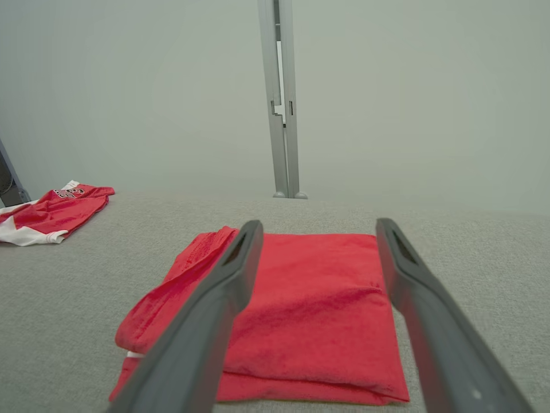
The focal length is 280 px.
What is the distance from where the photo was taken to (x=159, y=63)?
0.808m

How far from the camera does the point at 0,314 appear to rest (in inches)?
12.58

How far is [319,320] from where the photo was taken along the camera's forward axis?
0.747 feet

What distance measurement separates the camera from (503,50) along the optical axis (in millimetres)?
561

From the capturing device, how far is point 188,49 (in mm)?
768

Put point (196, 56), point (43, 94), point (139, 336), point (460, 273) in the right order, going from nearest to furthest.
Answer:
point (139, 336)
point (460, 273)
point (196, 56)
point (43, 94)

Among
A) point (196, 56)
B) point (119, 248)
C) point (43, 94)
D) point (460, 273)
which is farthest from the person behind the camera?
point (43, 94)

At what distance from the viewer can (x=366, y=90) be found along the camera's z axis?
685mm

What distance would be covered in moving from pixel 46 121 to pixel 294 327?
1.158 metres

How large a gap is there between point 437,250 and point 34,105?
4.069ft

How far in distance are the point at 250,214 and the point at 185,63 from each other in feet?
1.804

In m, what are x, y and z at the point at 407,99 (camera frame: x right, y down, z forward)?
(0.325, -0.264, 0.665)

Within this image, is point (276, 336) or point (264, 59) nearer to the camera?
point (276, 336)

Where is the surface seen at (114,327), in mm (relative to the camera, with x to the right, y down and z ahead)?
(-150, 115, 283)

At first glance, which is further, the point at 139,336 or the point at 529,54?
the point at 529,54

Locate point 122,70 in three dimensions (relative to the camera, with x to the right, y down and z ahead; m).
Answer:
(-0.431, -0.386, 0.844)

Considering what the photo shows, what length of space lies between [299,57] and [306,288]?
0.636 meters

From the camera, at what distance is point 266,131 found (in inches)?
31.79

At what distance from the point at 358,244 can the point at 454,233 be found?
0.579 ft

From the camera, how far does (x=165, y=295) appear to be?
0.827 feet

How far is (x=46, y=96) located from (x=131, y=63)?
350 millimetres

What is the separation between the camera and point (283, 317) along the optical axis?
227 millimetres

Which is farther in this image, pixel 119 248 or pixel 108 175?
pixel 108 175
